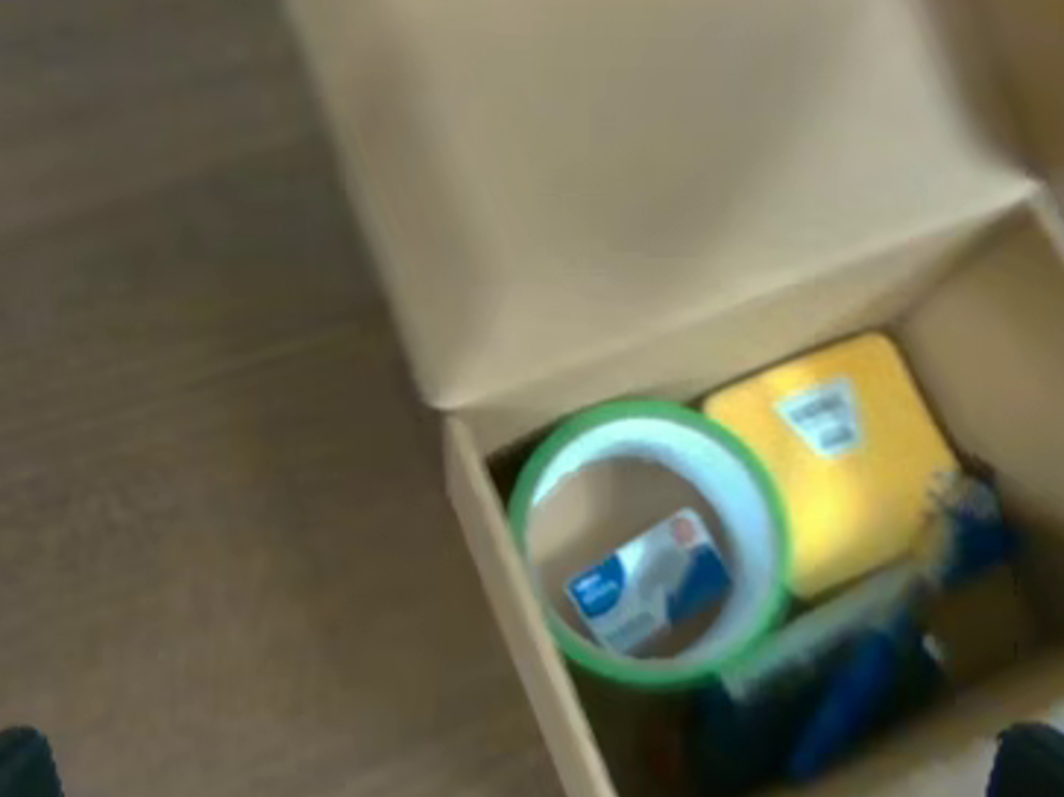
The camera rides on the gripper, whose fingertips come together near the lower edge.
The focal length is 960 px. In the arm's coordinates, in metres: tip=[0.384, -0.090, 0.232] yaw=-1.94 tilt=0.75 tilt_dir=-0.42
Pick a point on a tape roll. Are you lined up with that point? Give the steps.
Tape roll: at (646, 432)
Where the gripper would land, going straight down: (495, 742)
Error right in the image ≈ 0.047 m
Error up in the image ≈ 0.100 m
Image right, in the arm's axes = (cos(yaw), sin(yaw)) = (cos(-1.94), sin(-1.94)) = (-0.361, -0.933)
Image up, in the arm's axes = (-sin(yaw), cos(yaw)) = (0.933, -0.361)
Move = error right × image right + error up × image up = 0.047 × (-0.361, -0.933) + 0.100 × (0.933, -0.361) = (0.076, -0.080) m
New position = tip + move = (0.384, -0.090) + (0.076, -0.080) = (0.460, -0.170) m
Distance to move = √(0.076² + (-0.080)²) = 0.110 m
Lined up (within 0.02 m)? 0.110 ≥ 0.02, so no
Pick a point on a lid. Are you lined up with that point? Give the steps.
Lid: at (646, 95)
Where the gripper would land, going straight down: (495, 742)
Error right in the image ≈ 0.037 m
Error up in the image ≈ 0.174 m
Image right, in the arm's axes = (cos(yaw), sin(yaw)) = (cos(-1.94), sin(-1.94)) = (-0.361, -0.933)
Image up, in the arm's axes = (-sin(yaw), cos(yaw)) = (0.933, -0.361)
Move = error right × image right + error up × image up = 0.037 × (-0.361, -0.933) + 0.174 × (0.933, -0.361) = (0.149, -0.097) m
New position = tip + move = (0.384, -0.090) + (0.149, -0.097) = (0.533, -0.187) m
Distance to move = √(0.149² + (-0.097)²) = 0.178 m
Lined up (within 0.02 m)? 0.178 ≥ 0.02, so no
